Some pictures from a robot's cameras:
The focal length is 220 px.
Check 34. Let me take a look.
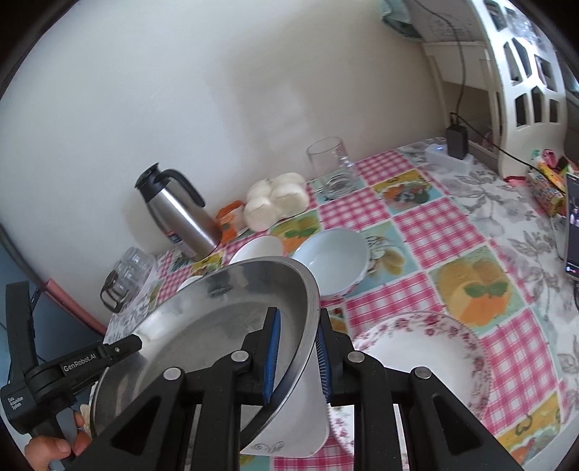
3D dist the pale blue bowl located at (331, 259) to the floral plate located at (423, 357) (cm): 19
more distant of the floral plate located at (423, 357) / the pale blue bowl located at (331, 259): pale blue bowl
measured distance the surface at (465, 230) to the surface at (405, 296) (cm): 16
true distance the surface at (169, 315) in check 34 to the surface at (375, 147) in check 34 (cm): 62
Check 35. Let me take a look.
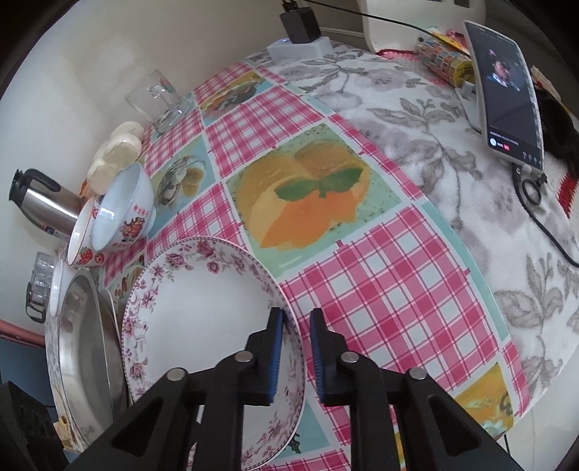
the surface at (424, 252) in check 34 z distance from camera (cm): 29
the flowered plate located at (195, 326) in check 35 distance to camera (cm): 16
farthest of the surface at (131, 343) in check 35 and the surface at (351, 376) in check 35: surface at (131, 343) in check 35
